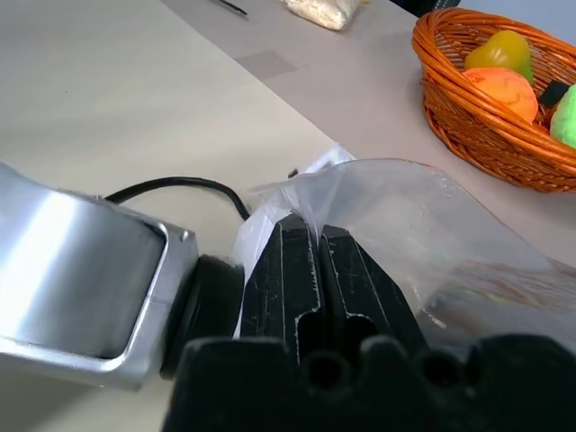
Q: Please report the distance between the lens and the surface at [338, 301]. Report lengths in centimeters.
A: 6.9 centimeters.
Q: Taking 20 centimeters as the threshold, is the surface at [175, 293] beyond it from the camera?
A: Nope.
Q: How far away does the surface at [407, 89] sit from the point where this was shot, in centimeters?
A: 39.7 centimeters.
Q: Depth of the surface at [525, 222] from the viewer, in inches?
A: 11.6 inches.
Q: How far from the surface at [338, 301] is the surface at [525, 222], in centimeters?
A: 29.4 centimeters.
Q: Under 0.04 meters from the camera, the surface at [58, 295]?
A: Nope.
